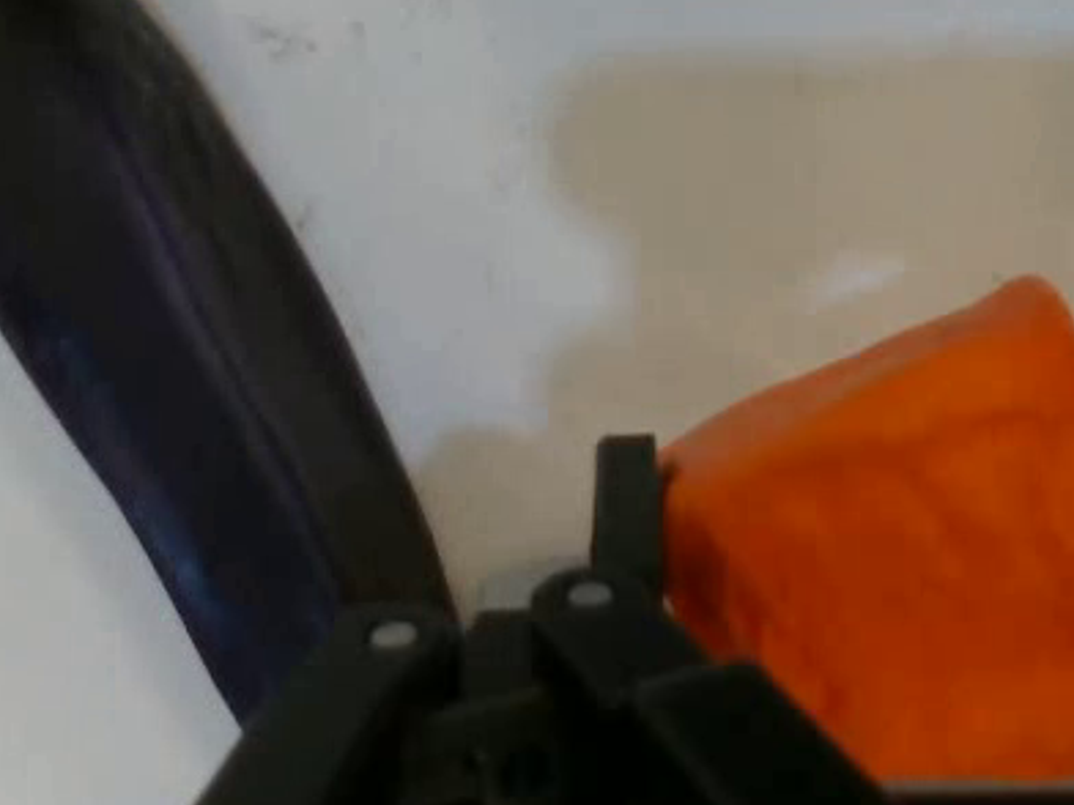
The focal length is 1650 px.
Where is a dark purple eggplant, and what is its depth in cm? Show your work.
Pixel: (124, 247)
Edge pixels: (28, 374), (281, 220)
Span in pixels = √((281 - 28)² + (374 - 220)²) = 296 px
Physical span ≈ 4.5 cm
Distance from the camera = focal length × physical span / span in pixels = 1650 × 4.5 / 296 = 25.1 cm
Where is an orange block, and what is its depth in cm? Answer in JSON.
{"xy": [921, 527], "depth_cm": 16.5}
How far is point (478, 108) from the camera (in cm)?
26.7
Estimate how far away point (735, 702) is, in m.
0.11
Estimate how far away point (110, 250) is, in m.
0.24
